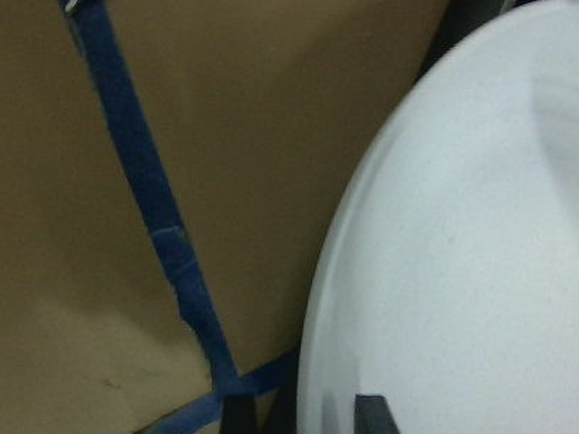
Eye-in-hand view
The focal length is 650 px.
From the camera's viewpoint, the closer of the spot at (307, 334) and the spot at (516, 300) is the spot at (307, 334).
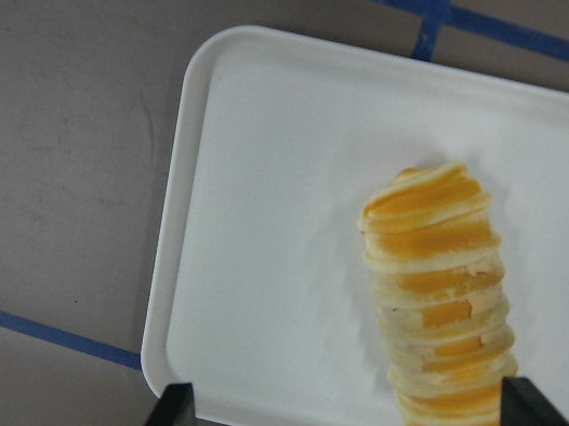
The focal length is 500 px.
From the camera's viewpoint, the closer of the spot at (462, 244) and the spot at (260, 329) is the spot at (462, 244).
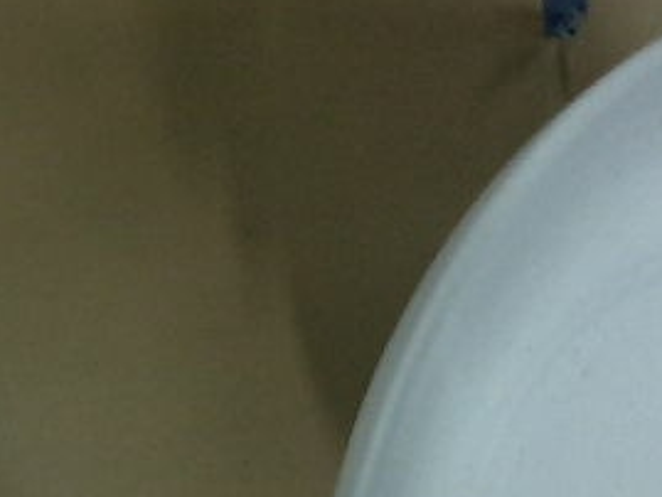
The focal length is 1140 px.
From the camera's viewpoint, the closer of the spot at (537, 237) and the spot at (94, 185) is the spot at (537, 237).
